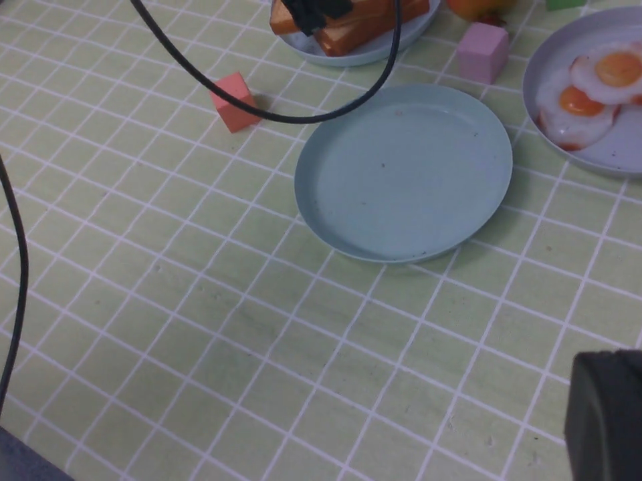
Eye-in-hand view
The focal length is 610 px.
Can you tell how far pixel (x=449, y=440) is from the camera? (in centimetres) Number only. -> 40.5
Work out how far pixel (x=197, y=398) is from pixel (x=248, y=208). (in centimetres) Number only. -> 17.7
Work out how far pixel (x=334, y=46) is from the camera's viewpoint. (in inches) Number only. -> 23.8
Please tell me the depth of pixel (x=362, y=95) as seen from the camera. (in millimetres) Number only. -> 598
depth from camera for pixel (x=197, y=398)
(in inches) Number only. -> 18.7
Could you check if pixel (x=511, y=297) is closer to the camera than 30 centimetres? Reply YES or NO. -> NO.
